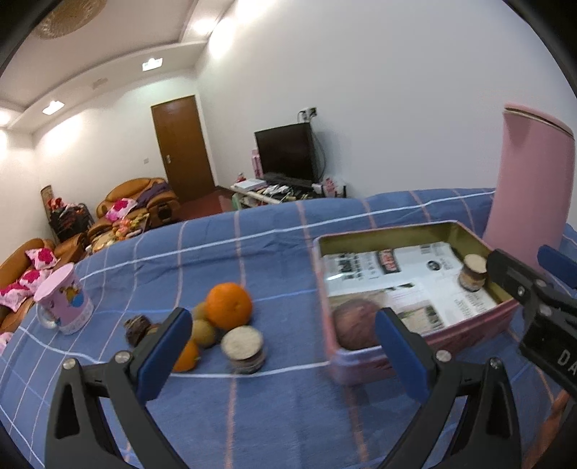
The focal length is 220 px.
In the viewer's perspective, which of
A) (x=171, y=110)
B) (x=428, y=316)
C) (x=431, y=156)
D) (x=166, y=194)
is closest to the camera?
(x=428, y=316)

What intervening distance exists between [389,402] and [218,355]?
0.150 m

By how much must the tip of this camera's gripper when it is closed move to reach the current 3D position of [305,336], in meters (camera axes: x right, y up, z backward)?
(0.021, -0.046, -0.058)

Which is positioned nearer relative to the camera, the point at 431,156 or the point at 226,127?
the point at 431,156

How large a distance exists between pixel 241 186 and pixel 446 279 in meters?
2.059

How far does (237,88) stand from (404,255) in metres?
2.764

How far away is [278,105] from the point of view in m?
1.669

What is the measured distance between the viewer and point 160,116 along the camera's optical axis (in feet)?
10.197

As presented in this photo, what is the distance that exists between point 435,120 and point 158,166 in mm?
4141

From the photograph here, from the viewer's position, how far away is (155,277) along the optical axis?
28.5 cm

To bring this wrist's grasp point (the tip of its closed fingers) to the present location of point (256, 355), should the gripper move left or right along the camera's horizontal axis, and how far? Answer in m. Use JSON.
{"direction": "left", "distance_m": 0.020}

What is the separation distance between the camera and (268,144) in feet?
5.796

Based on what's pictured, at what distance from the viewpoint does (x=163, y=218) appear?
2.848 m

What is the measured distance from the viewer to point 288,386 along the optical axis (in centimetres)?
14.6

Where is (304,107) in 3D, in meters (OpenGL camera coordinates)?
(0.168, 1.062, -1.439)

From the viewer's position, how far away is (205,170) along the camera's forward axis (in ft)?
13.121

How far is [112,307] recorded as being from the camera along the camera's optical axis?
0.841 feet

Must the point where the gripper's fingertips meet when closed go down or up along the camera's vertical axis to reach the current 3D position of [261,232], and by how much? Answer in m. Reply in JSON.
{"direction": "up", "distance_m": 0.054}

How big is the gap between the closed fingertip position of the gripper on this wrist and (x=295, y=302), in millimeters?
102

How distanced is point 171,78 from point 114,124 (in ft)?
4.555

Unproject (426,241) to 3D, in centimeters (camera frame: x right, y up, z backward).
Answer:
(18.7, 0.6, -24.3)

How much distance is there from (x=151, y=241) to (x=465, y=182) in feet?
3.839

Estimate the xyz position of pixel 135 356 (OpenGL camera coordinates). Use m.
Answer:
(-0.054, -0.041, -0.061)

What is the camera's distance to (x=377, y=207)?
0.910 feet

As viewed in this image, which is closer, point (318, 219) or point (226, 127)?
point (318, 219)

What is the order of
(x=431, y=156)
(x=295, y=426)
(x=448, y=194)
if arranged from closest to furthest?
(x=295, y=426) < (x=448, y=194) < (x=431, y=156)

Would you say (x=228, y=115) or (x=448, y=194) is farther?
(x=228, y=115)
